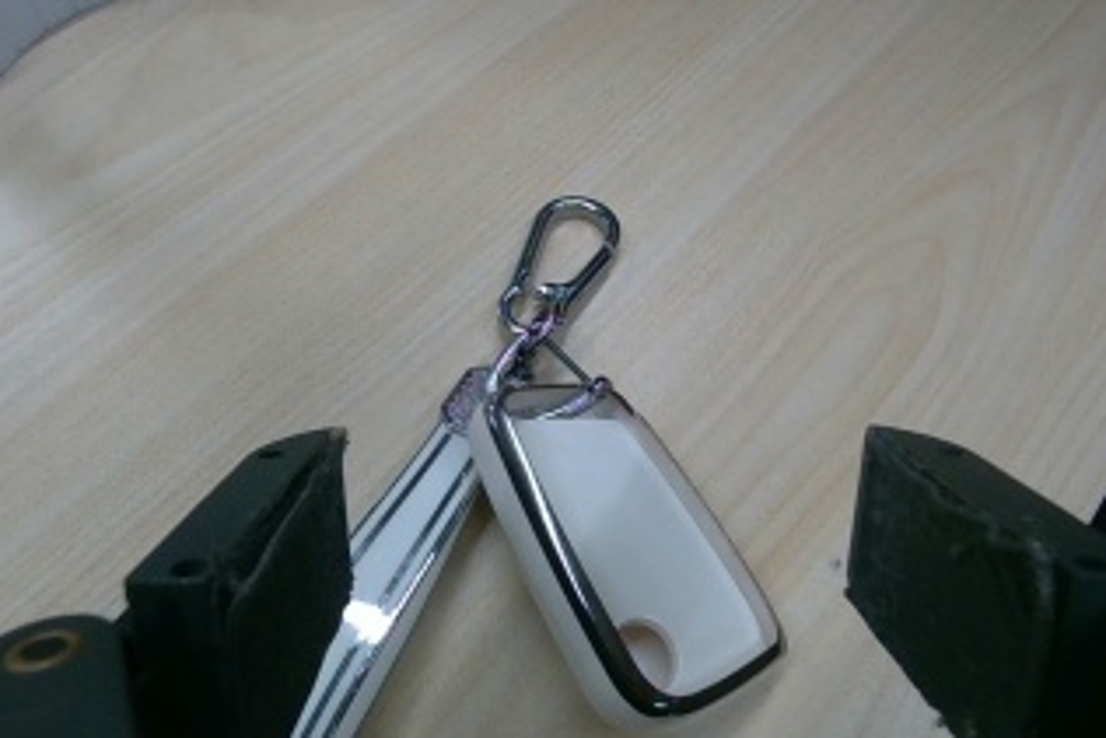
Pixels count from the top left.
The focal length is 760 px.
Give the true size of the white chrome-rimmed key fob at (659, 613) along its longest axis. 2.6 inches
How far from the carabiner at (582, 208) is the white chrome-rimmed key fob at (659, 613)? 4.3 inches
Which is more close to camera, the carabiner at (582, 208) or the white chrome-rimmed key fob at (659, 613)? The white chrome-rimmed key fob
